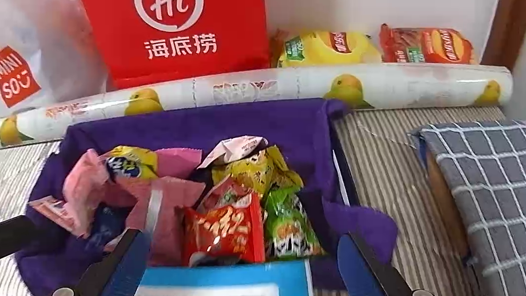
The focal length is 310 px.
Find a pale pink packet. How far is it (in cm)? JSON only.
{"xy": [236, 148], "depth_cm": 30.6}
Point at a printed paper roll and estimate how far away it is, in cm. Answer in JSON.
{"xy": [387, 86], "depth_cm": 34.4}
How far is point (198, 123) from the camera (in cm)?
36.0
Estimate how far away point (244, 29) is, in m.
0.350
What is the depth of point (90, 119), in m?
0.365
